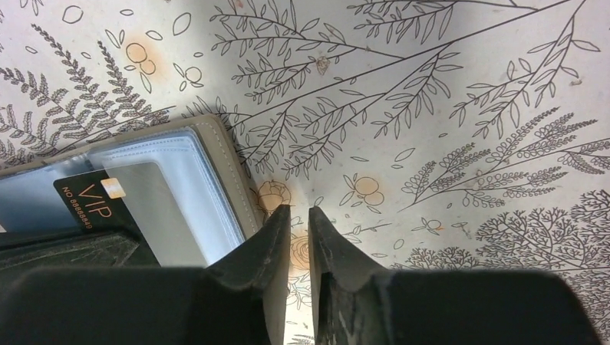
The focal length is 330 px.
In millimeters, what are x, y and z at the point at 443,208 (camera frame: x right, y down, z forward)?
(61, 16, 146)

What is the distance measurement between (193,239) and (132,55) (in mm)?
88

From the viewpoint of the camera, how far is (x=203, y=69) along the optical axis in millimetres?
129

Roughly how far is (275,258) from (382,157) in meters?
0.070

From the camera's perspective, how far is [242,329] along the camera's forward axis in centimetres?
5.3

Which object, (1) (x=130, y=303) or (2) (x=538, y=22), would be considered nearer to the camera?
(1) (x=130, y=303)

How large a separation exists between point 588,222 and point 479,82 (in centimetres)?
8.0

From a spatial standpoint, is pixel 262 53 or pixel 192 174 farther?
pixel 192 174

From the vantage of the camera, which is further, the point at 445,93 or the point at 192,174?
the point at 192,174

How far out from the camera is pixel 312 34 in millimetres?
116

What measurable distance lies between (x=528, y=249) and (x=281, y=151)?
0.120 m

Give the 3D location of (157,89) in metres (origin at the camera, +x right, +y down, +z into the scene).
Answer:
(-0.062, -0.035, 0.138)

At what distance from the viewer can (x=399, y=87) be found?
0.121m

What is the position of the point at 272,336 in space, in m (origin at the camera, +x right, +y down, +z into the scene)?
(-0.008, 0.038, 0.076)

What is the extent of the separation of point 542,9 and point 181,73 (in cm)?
12.6

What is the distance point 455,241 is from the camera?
0.155 m

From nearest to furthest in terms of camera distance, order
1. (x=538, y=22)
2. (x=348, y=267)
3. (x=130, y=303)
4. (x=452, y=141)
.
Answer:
1. (x=130, y=303)
2. (x=348, y=267)
3. (x=538, y=22)
4. (x=452, y=141)

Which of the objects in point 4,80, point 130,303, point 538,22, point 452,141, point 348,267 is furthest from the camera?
point 4,80

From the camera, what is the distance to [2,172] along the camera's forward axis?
0.182 meters

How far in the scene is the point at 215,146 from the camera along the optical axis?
140 millimetres

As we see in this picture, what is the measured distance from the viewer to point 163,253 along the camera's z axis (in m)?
0.175

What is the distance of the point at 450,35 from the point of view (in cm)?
10.9

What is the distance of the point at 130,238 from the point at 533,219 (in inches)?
7.54
